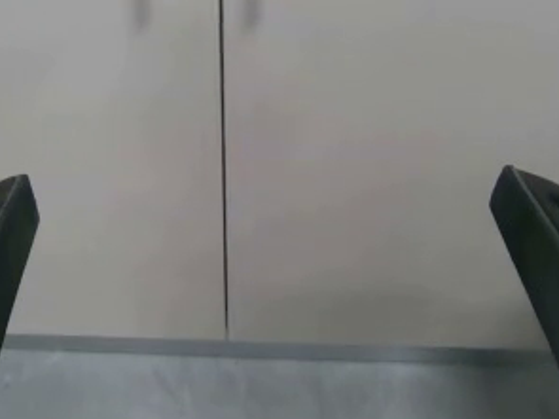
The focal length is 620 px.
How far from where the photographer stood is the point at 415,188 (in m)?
0.565

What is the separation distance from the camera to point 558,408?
80.8cm

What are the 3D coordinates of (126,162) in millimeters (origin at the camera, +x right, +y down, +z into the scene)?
(-134, -41, 524)

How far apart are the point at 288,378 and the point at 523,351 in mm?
304

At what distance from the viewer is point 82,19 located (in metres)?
0.435

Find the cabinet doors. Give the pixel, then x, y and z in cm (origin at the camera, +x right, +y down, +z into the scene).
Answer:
[224, 80], at (-4.4, -9.9, 47.6)

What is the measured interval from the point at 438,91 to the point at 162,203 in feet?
0.832

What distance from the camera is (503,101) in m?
0.507

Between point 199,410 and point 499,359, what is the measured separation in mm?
395

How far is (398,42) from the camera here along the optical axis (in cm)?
46.5

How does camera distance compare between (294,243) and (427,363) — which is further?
(427,363)

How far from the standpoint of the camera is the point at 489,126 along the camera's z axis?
1.713ft

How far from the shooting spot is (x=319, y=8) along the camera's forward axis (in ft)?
1.452

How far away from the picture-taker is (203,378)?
0.785m

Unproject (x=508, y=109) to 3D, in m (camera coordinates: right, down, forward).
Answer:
(0.180, -0.080, 0.512)

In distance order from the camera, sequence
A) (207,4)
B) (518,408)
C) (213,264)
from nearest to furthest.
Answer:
1. (207,4)
2. (213,264)
3. (518,408)

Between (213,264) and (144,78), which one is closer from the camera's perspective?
(144,78)

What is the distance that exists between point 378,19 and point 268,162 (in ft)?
0.487
